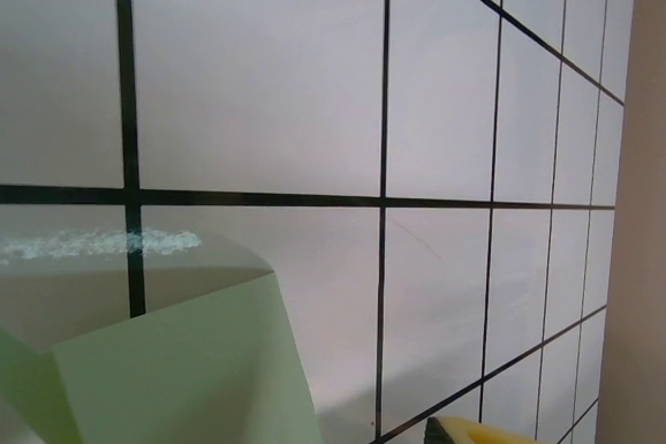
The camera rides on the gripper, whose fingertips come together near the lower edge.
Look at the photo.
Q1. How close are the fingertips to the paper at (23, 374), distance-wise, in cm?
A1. 6.4

